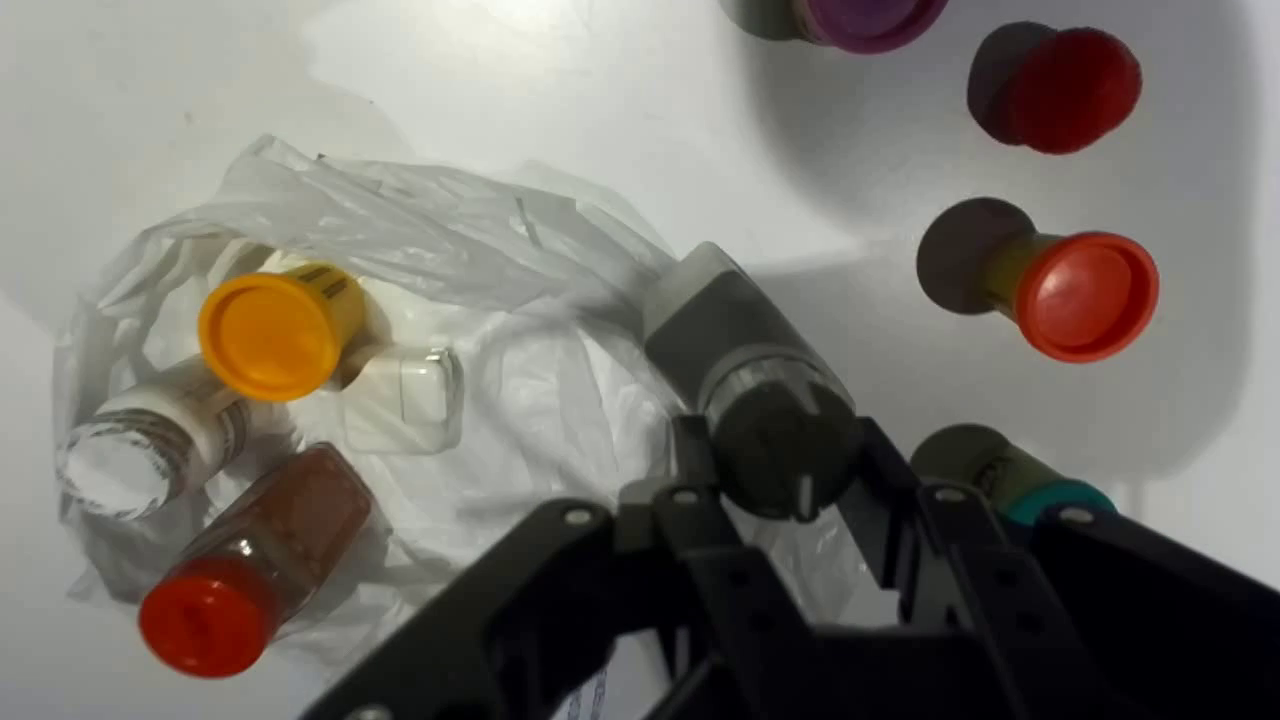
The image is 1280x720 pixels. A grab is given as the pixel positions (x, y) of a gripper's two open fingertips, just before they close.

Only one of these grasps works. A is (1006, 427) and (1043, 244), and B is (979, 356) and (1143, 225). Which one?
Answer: B

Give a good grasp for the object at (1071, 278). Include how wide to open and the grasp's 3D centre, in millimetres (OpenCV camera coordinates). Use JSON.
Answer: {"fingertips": [[1004, 359], [1101, 200]], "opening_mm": 73, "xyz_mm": [169, -34, 304]}

